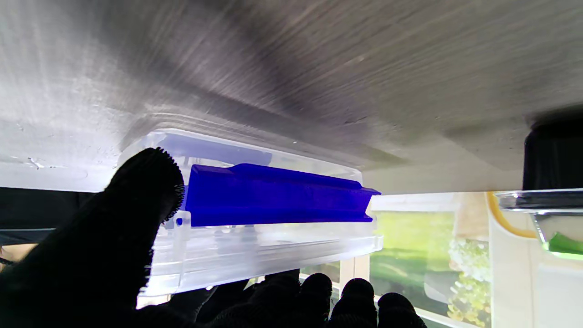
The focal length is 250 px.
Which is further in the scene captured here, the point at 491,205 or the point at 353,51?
the point at 491,205

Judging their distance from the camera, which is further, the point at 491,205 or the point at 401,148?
the point at 491,205

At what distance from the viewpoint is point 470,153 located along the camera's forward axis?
170 mm

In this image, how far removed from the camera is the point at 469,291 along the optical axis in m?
0.386

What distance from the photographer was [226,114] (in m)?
0.109

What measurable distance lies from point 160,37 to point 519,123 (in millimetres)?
145

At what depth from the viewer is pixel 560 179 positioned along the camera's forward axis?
100mm

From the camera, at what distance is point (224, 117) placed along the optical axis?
0.112 m

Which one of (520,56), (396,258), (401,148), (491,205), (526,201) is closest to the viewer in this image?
(520,56)

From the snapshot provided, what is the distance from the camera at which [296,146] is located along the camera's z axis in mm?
145

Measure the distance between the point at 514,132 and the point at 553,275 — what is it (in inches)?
13.76

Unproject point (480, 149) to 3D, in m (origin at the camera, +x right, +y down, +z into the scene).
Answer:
(0.125, -0.016, 0.158)

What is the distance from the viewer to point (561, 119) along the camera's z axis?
0.341 ft

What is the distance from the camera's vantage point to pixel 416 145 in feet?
0.483

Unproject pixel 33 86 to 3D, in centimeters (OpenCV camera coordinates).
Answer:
(-8.8, -3.1, 8.6)

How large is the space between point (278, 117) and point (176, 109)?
43 mm

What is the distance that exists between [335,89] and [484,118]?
72 mm

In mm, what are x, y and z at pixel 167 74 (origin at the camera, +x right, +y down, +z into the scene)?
(-37, -31, 78)

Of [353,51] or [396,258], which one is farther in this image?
[396,258]

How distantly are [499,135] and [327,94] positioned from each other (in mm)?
104

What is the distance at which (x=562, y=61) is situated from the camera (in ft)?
0.211

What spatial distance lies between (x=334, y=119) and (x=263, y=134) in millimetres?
38

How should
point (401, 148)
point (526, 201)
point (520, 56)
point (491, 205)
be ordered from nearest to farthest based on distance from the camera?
point (520, 56) < point (526, 201) < point (401, 148) < point (491, 205)
